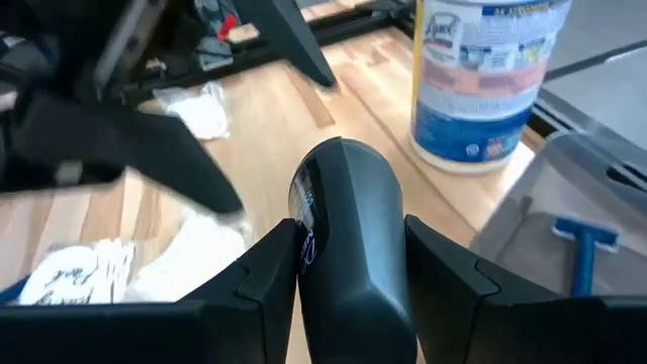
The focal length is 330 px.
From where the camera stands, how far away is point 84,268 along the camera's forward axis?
0.285 metres

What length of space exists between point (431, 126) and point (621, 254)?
0.174m

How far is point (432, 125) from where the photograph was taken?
303mm

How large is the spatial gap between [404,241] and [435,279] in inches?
0.65

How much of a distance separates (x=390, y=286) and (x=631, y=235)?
0.954 ft

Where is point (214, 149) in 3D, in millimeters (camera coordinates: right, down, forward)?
(-133, -39, 411)

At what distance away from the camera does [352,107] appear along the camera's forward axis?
0.428 m

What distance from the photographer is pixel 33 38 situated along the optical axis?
12.1 centimetres

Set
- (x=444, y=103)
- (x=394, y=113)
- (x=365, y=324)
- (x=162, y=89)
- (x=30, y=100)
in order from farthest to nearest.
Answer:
(x=162, y=89) → (x=394, y=113) → (x=444, y=103) → (x=30, y=100) → (x=365, y=324)

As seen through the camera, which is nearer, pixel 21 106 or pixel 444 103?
pixel 21 106

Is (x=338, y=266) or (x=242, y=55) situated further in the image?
(x=242, y=55)

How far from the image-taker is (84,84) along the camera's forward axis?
130 mm

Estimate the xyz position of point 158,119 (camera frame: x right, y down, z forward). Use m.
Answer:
(-0.068, -0.025, 0.137)

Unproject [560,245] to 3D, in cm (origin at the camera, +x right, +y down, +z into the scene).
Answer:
(19.0, 5.2, 26.0)

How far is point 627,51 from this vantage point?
6.149ft

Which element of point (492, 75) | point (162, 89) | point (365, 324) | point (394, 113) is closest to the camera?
point (365, 324)

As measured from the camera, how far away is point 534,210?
28.1 cm

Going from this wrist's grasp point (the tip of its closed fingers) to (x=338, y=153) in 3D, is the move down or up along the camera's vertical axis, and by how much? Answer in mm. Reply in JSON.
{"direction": "up", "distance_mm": 27}

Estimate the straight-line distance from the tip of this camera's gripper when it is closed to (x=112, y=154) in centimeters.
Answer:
9.1

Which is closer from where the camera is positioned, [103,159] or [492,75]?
[103,159]

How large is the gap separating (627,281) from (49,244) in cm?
51.7

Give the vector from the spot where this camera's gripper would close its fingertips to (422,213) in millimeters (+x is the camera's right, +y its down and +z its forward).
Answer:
(82, 12, 194)

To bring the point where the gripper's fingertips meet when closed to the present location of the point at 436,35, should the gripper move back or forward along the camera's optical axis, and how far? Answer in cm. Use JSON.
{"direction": "forward", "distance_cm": 13.7}

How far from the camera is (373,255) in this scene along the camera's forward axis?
0.076 m

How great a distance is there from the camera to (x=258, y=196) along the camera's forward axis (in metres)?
0.347

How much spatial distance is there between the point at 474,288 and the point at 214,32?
0.576 metres

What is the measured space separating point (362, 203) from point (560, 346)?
0.169ft
